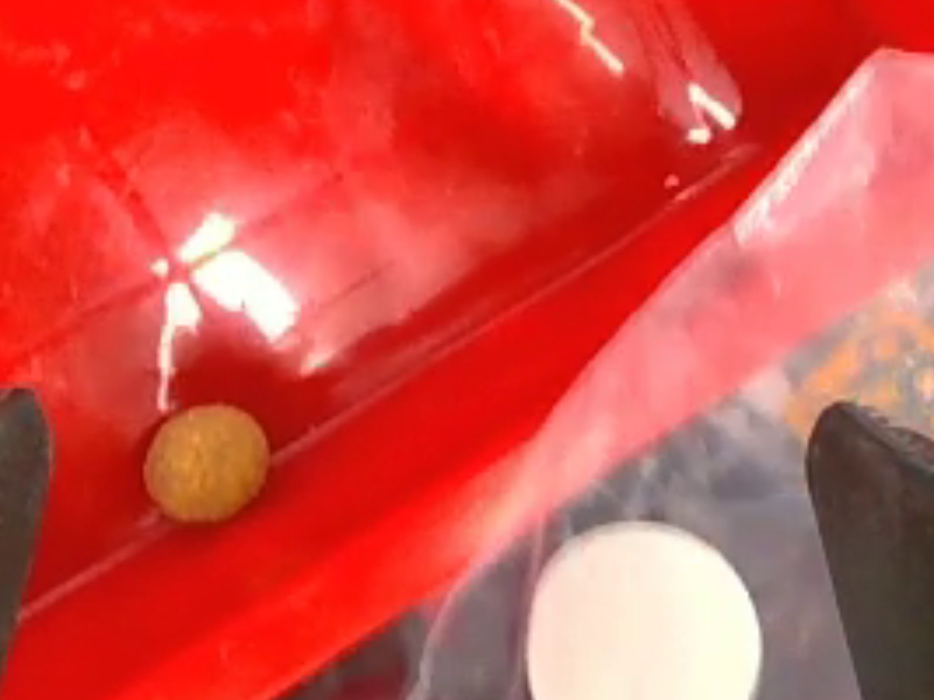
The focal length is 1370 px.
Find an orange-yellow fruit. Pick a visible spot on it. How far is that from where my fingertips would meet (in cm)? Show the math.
Where the fingertips would meet: at (428, 446), depth ≈ 14.9 cm
Orange-yellow fruit: at (204, 463), depth ≈ 25.9 cm
Forward = object depth - fingertip depth = 25.9 - 14.9 = 11.0 cm
Right of the fingertips ≈ -4.4 cm
Down from the fingertips ≈ 1.8 cm
Distance = √(forward² + right² + down²) = √(11.0² + (-4.4)² + 1.8²) = 12.0 cm
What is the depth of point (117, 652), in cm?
22.1
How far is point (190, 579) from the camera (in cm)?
23.7
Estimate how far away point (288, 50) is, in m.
0.286
